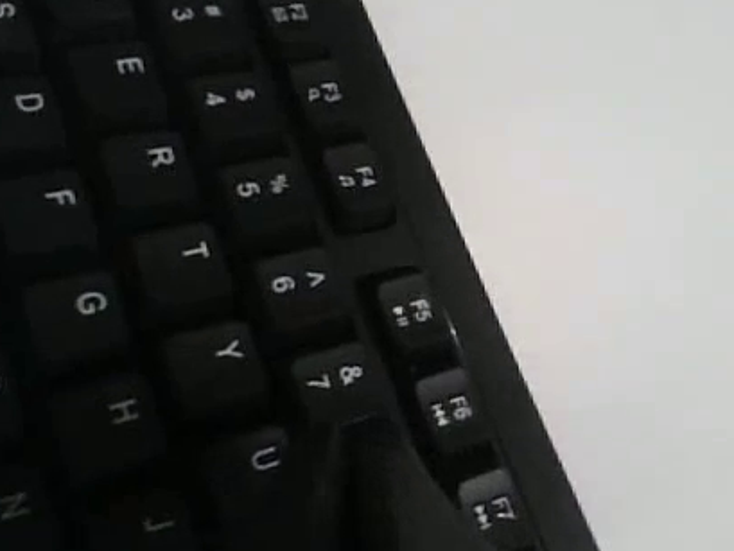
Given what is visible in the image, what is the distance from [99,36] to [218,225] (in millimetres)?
42

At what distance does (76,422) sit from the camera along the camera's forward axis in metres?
0.136

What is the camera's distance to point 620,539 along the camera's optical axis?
18.9 centimetres

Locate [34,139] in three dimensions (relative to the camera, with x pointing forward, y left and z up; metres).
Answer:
(0.151, 0.057, 0.023)

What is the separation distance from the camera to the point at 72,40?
16.2 cm

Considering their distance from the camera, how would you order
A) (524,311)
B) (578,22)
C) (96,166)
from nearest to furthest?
1. (96,166)
2. (524,311)
3. (578,22)

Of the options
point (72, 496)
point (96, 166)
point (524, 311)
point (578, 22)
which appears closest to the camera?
point (72, 496)

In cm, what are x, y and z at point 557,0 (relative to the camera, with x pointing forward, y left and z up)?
(24.4, -5.1, 7.4)

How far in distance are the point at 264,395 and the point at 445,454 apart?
3.4 cm

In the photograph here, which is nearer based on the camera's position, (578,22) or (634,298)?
(634,298)

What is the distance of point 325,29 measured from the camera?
18.5 centimetres

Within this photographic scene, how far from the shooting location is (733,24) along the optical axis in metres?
0.269

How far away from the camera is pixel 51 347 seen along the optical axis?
0.139 meters

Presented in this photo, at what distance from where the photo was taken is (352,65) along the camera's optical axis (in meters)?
0.185

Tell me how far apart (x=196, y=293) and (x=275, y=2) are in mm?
67

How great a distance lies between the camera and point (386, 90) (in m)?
0.185

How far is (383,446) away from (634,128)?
0.519 ft

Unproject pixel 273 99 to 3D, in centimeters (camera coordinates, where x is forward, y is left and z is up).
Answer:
(17.2, 1.8, 3.4)

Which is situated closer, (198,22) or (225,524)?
(225,524)

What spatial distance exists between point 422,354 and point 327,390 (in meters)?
0.020

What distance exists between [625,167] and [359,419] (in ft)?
0.380

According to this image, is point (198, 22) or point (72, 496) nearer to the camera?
point (72, 496)

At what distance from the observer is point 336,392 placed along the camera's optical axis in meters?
0.153
